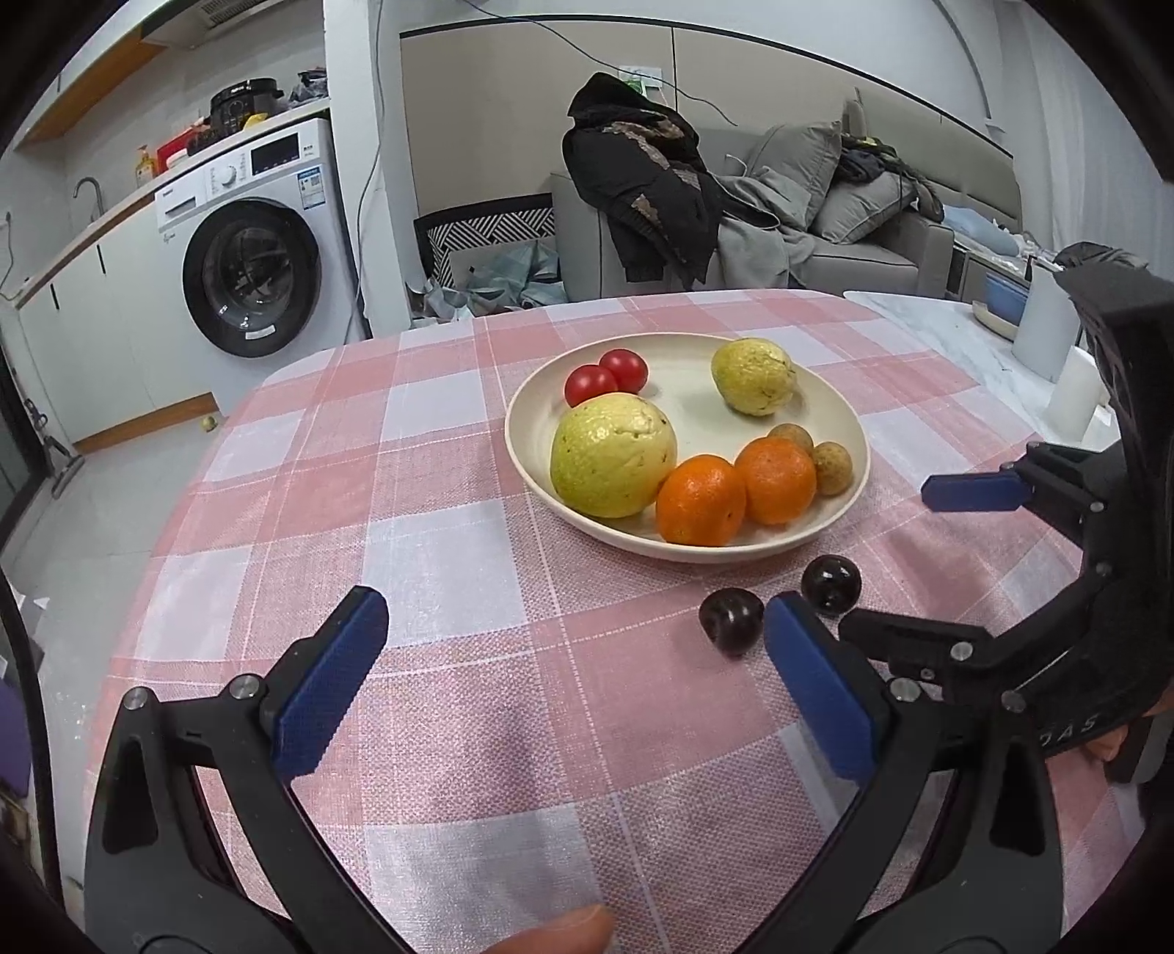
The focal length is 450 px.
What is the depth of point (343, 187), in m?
1.05
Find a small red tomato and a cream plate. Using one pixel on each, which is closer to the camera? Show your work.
Small red tomato: at (588, 382), depth ~ 29.8 cm
Cream plate: at (679, 385), depth ~ 33.2 cm
Comparison: 29.8 < 33.2
Closer to the camera: small red tomato
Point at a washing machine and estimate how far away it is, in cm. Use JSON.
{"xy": [254, 227], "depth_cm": 92.5}
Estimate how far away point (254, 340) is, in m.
1.07
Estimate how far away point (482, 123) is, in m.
1.73
